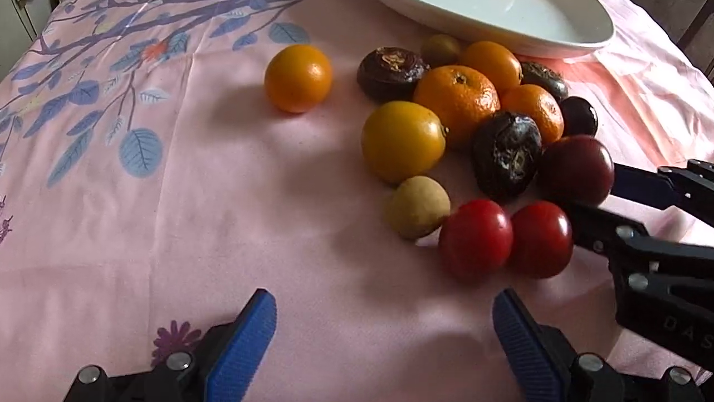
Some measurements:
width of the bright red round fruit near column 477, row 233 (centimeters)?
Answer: 3.0
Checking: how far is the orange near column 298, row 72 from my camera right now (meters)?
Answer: 0.156
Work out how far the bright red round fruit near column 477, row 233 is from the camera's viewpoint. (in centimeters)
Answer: 12.2
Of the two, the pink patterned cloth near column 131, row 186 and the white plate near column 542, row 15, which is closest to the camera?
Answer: pink patterned cloth
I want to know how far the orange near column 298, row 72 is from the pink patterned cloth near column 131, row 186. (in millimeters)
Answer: 105
